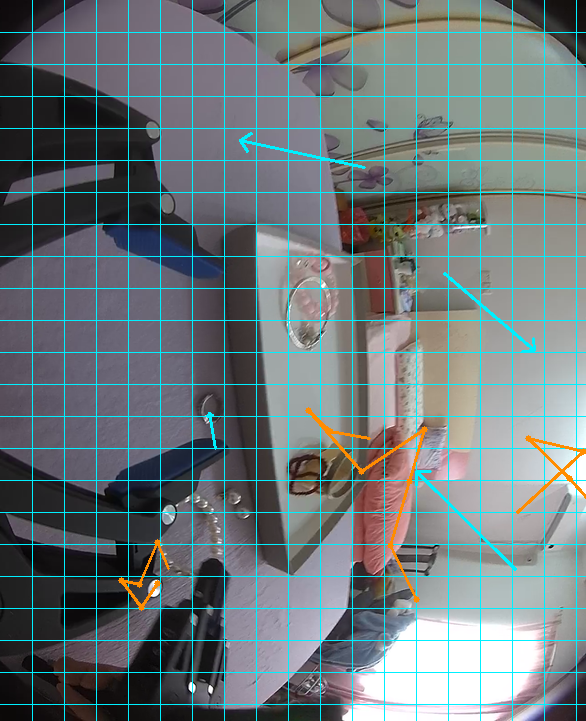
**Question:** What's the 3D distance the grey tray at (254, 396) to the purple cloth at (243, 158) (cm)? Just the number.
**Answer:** 21.2

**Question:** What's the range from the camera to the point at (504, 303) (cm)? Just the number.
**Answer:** 153.7

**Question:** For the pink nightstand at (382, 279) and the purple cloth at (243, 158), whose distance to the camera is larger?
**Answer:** pink nightstand

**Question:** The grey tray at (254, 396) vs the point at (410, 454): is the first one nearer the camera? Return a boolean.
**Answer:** True

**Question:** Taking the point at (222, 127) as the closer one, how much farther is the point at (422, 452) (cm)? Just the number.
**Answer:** 175.3

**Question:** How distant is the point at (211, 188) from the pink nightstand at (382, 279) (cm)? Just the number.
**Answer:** 171.7

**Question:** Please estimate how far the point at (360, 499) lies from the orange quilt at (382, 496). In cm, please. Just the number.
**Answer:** 10.7

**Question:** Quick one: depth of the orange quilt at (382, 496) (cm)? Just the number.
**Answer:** 106.1

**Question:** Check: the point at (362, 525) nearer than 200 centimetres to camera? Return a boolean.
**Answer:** True

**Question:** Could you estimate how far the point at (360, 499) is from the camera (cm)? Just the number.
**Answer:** 111.8

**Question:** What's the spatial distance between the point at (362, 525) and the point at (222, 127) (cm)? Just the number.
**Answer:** 143.8

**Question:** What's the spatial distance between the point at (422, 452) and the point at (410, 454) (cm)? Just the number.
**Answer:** 13.3

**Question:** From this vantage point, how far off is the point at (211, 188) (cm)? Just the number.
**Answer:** 17.9

